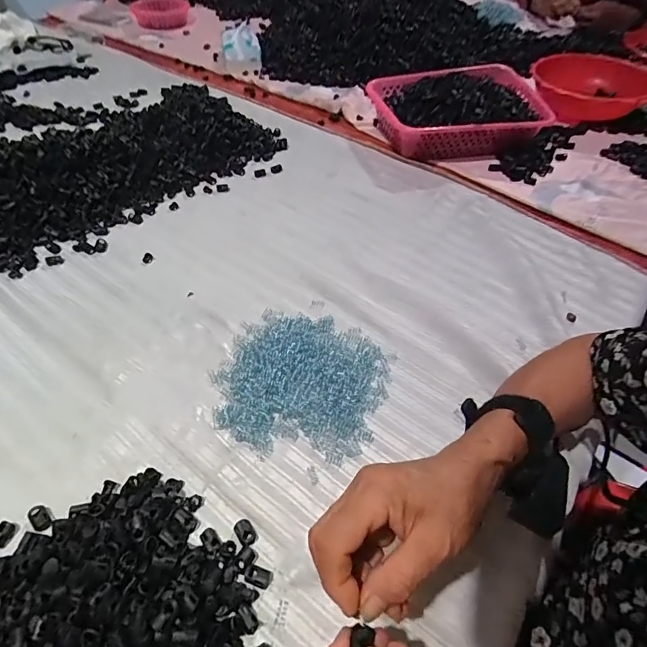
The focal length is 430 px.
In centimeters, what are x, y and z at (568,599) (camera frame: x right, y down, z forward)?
(17.9, 20.1, 31.4)

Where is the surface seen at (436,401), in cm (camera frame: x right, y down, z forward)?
(12.2, 8.4, 46.5)

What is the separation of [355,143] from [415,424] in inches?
23.84

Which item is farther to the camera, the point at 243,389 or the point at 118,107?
the point at 118,107

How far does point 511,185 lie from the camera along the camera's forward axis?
2.492 ft

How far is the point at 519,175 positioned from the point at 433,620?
28.61 inches

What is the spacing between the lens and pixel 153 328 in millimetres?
516

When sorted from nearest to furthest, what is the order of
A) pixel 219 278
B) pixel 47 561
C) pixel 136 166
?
pixel 47 561 < pixel 219 278 < pixel 136 166

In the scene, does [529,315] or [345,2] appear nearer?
[529,315]

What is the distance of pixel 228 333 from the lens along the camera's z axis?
50.8cm

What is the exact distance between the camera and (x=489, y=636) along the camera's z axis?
315 millimetres

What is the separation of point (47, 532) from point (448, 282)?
1.700 ft

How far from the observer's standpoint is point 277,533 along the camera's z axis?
0.368m

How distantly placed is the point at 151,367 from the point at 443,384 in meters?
0.323

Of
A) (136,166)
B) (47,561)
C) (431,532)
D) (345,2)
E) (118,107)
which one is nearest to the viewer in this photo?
(431,532)

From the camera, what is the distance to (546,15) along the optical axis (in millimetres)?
1484

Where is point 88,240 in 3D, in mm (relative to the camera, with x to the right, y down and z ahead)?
(-333, -118, 611)

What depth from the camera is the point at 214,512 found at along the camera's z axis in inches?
15.07

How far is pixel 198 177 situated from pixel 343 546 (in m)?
0.641

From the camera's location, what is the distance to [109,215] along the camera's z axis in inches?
25.23

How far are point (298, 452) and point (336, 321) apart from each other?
174 millimetres

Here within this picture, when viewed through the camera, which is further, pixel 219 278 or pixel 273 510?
pixel 219 278

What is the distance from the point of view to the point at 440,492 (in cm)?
25.1
